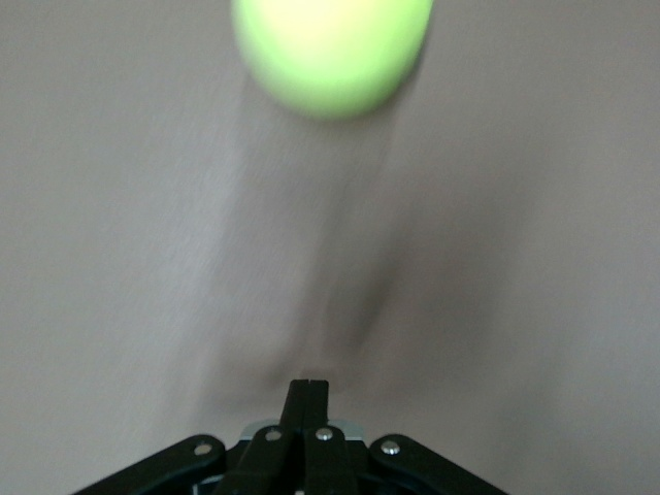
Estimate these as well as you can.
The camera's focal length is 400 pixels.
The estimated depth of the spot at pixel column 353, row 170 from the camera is 7 in.
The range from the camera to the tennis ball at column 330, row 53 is 6 in.
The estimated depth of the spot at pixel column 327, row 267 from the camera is 7 in.
